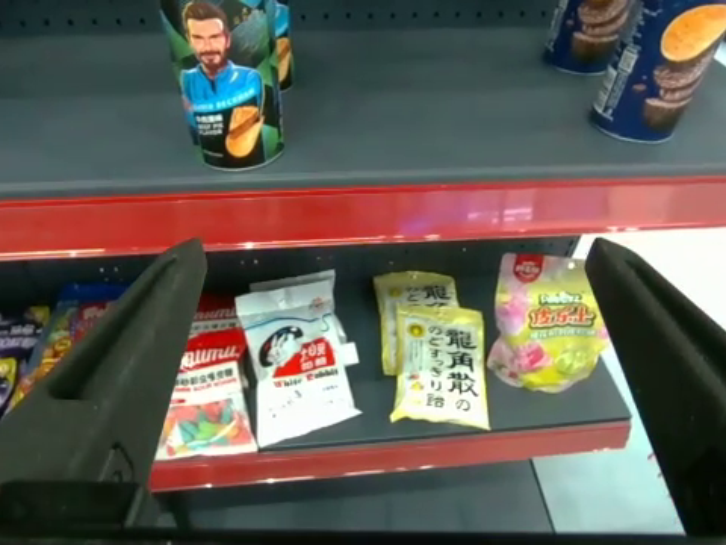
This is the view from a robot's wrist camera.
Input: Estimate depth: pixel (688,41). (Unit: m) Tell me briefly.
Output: Pixel (688,41) sits about 0.346 metres away.
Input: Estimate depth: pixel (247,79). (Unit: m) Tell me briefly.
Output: Pixel (247,79) sits about 0.307 metres away.
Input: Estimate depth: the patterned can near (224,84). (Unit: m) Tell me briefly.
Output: The patterned can near (224,84) sits about 0.303 metres away.
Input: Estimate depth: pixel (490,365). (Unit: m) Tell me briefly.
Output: Pixel (490,365) sits about 0.734 metres away.
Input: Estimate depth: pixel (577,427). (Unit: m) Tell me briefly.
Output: Pixel (577,427) sits about 0.690 metres away.
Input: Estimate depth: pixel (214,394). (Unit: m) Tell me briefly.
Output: Pixel (214,394) sits about 0.658 metres away.
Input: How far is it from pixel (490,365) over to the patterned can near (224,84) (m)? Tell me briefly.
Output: Approximately 0.569 metres.
